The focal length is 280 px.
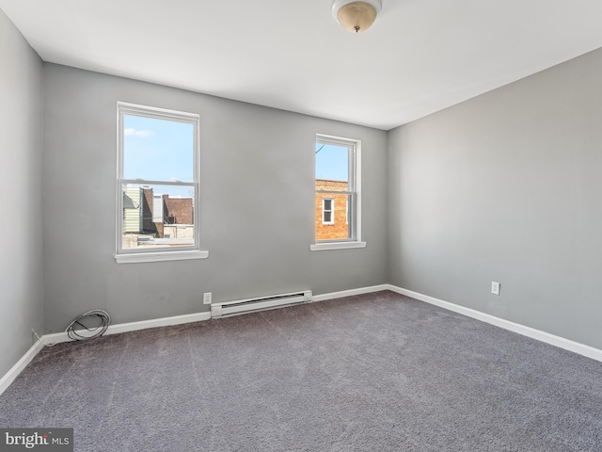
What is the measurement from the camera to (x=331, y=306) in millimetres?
3623

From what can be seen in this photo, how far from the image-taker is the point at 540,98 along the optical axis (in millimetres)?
2631

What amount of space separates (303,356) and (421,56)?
2.71 m

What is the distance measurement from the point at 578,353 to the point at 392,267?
7.34 feet

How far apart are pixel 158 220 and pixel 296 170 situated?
1.74 meters

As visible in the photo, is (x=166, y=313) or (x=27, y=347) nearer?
(x=27, y=347)

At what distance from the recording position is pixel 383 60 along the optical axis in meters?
2.46

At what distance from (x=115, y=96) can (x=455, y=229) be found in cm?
397

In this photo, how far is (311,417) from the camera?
5.32 feet

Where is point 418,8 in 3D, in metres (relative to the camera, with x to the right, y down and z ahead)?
(0.76, -1.42, 1.83)

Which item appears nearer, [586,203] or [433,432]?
[433,432]

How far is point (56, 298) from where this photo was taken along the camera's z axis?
2.55 meters

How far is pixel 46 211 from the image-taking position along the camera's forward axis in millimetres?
2508

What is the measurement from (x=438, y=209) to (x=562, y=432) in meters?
2.54

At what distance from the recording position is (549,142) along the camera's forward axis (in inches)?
102

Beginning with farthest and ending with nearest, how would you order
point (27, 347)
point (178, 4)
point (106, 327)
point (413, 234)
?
point (413, 234)
point (106, 327)
point (27, 347)
point (178, 4)

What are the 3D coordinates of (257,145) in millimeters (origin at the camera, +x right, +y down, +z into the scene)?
(-529, -972, 3402)

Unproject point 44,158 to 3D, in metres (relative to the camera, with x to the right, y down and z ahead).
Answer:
(-2.27, -0.60, 2.49)

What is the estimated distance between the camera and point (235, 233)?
3.30 meters

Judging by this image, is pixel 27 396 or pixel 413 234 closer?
pixel 27 396

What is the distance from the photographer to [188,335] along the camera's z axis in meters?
2.72

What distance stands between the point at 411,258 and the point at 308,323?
1.90 meters

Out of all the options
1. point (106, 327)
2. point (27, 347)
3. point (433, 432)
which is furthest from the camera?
point (106, 327)
